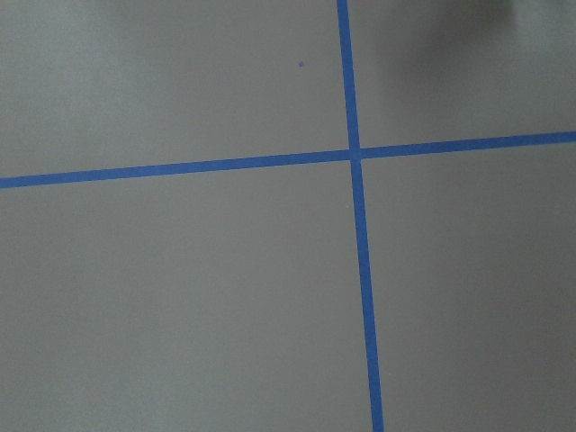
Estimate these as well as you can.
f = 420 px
Report the depth value at the spot at [163, 354].
~394 mm

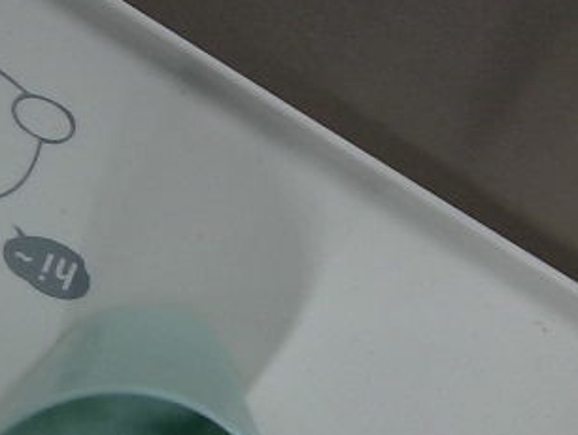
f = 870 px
Report the depth value at the spot at [476, 137].
~265 mm

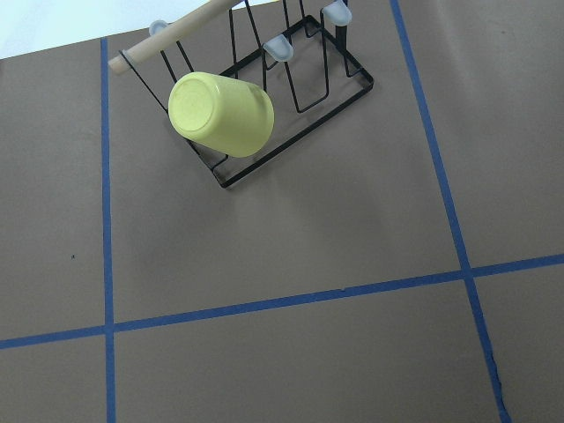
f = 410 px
Report the depth value at the spot at [88, 319].
~475 mm

